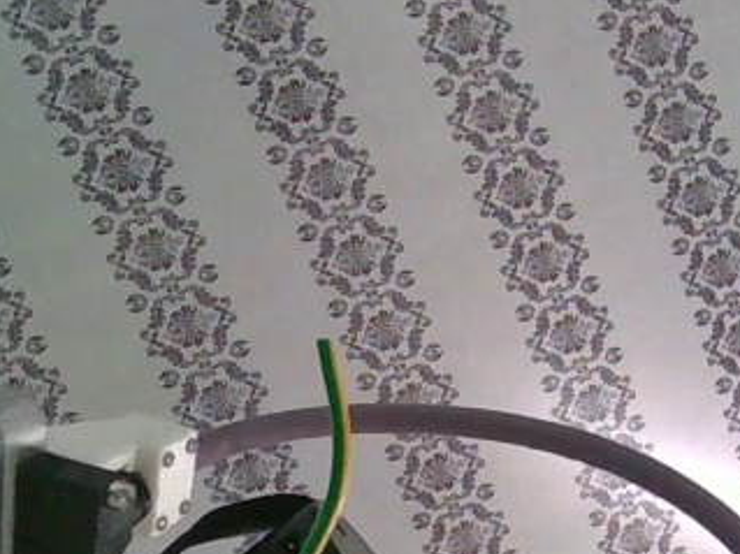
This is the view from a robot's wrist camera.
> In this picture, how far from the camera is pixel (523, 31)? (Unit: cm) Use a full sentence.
The range from the camera to pixel (523, 31) is 71.3 cm.
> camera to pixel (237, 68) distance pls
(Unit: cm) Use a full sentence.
Measured from the camera, pixel (237, 68) is 66.5 cm away.
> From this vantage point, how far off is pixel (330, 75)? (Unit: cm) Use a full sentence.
Looking through the camera, pixel (330, 75) is about 68.1 cm away.
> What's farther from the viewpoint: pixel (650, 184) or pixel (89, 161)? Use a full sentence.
From the camera's viewpoint, the farther of pixel (650, 184) and pixel (89, 161) is pixel (650, 184).
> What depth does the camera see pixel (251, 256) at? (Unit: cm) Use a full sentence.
In camera coordinates, pixel (251, 256) has a depth of 66.9 cm.
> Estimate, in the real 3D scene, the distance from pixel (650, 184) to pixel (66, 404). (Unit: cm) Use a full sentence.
The direct distance between pixel (650, 184) and pixel (66, 404) works out to 47.3 cm.
